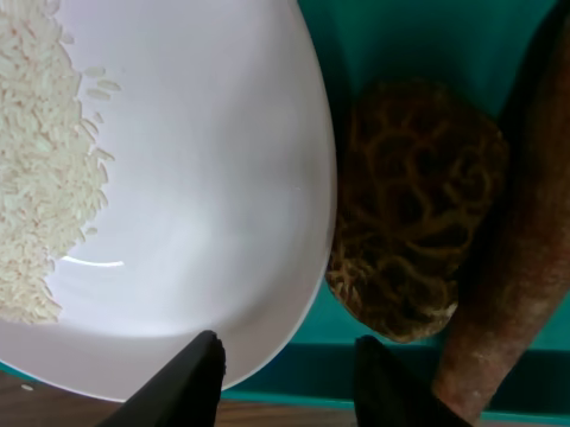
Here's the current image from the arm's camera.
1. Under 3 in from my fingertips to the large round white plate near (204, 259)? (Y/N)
Y
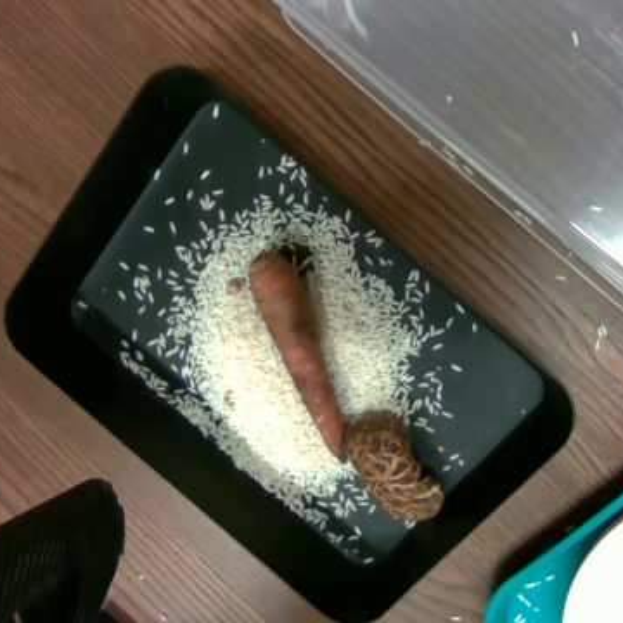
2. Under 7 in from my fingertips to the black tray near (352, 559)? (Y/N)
N
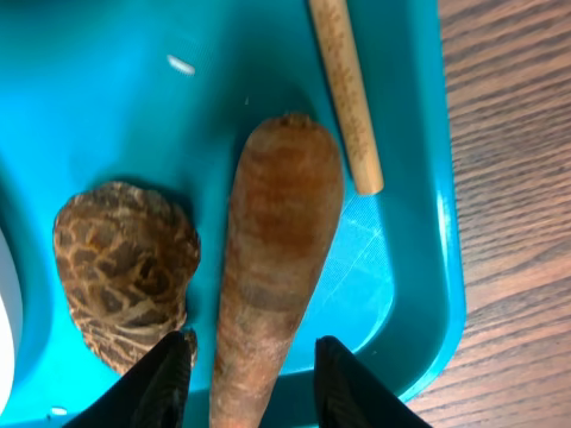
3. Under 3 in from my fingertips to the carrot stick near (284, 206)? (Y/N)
Y
